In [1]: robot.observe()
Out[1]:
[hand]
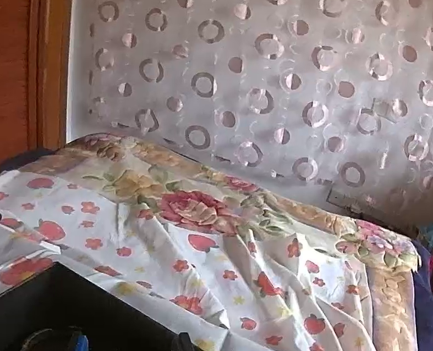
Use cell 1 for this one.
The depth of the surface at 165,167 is 1230 mm.
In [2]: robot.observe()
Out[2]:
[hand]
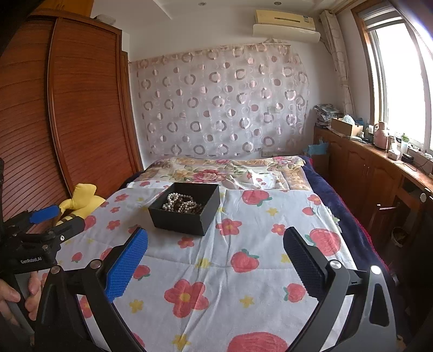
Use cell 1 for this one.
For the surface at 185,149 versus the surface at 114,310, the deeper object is the surface at 185,149.
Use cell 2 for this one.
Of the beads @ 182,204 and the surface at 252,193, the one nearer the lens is the beads @ 182,204.
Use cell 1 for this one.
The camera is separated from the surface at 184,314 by 272 mm.
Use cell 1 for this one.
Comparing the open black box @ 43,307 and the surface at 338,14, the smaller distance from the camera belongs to the open black box @ 43,307.
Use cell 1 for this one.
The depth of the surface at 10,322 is 180 mm.
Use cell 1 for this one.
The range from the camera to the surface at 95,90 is 2069 mm.
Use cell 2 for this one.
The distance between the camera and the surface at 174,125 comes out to 2107 mm.
